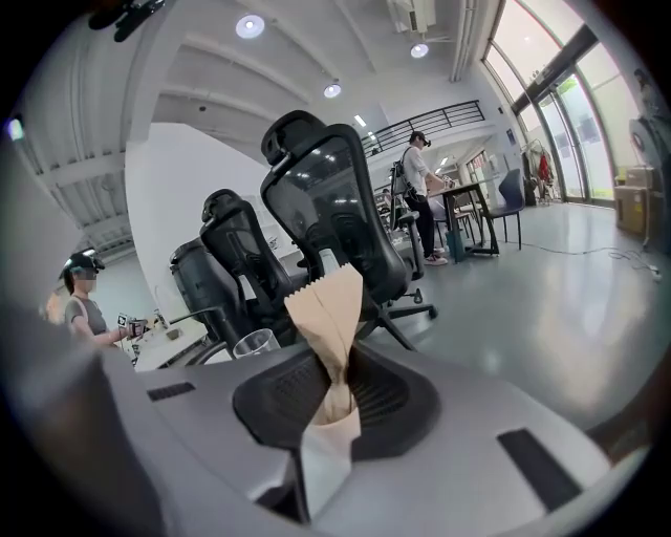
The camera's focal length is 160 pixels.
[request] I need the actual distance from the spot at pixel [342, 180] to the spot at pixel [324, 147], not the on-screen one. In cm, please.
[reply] Roughly 12.3 centimetres
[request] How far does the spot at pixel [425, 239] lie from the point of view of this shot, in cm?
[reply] Roughly 173.5 centimetres
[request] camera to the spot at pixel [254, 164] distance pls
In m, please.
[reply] Roughly 2.955 metres
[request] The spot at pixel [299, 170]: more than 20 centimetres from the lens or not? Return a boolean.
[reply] True
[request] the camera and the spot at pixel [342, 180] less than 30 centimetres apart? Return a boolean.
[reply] False
